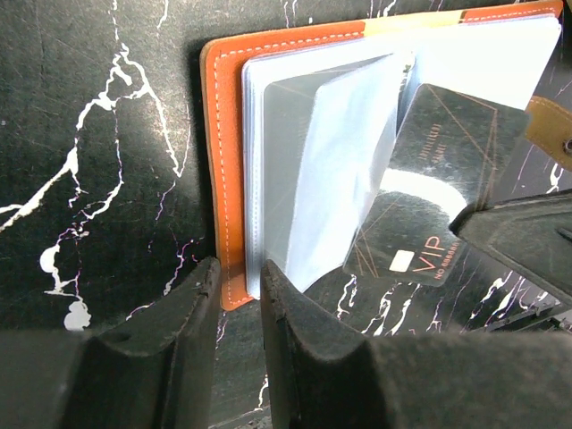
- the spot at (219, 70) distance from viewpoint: 108 millimetres
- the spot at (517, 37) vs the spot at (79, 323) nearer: The spot at (79, 323)
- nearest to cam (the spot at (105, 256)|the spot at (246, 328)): The spot at (105, 256)
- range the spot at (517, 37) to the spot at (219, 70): 127 millimetres
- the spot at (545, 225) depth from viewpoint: 170 millimetres
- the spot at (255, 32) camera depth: 115 millimetres
